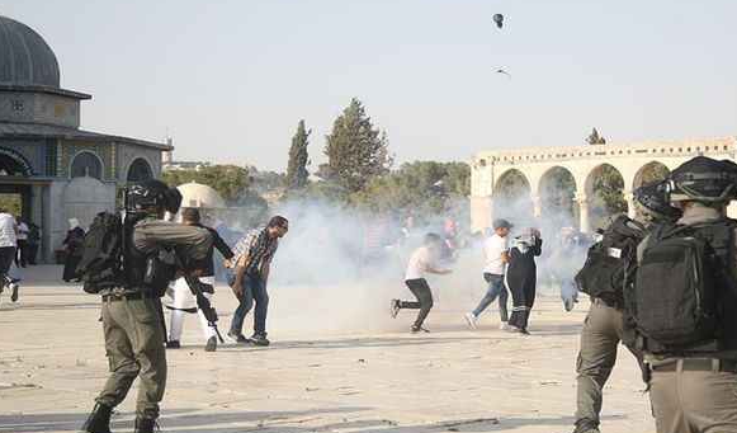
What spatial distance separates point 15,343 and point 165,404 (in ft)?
17.7

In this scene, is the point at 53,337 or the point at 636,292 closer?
the point at 636,292

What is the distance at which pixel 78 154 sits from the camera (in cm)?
4453

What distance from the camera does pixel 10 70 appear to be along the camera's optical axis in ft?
151

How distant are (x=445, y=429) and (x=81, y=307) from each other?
13641mm

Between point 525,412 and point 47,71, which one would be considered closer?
point 525,412

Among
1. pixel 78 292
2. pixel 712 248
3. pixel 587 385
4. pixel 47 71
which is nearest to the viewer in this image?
pixel 712 248

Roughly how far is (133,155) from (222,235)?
56.2 ft

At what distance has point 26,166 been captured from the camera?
4355cm

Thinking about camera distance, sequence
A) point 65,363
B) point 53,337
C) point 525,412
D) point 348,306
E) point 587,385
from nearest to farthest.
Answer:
point 587,385 < point 525,412 < point 65,363 < point 53,337 < point 348,306

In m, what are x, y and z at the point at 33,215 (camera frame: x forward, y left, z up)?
(43.57, 11.52, 0.04)

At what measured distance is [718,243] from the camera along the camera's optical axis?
517 cm

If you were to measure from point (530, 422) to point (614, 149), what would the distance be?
61.0 m

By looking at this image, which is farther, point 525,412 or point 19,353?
point 19,353

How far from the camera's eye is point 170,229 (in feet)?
25.6

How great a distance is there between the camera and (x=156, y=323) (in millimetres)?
7847

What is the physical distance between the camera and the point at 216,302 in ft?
75.0

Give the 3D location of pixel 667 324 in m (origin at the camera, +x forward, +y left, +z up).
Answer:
(5.12, -1.21, -0.43)

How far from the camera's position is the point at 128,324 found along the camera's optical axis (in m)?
7.80

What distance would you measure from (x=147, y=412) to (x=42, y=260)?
3617 centimetres

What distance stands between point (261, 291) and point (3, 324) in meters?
4.58

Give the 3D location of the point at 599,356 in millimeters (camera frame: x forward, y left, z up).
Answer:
(7898, -1435, -867)

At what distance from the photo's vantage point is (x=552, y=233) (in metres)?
35.3
